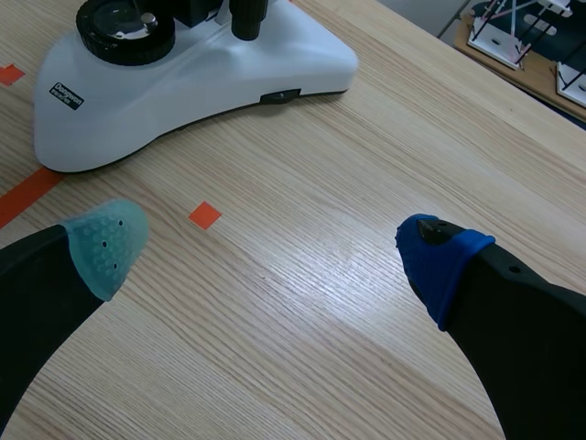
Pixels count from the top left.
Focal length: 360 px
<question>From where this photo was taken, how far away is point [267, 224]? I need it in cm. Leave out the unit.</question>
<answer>30.7</answer>
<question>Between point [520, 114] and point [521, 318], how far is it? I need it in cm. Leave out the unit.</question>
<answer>46.9</answer>
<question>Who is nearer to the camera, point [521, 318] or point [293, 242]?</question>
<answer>point [521, 318]</answer>
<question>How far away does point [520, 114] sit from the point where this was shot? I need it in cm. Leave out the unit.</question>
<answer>45.0</answer>
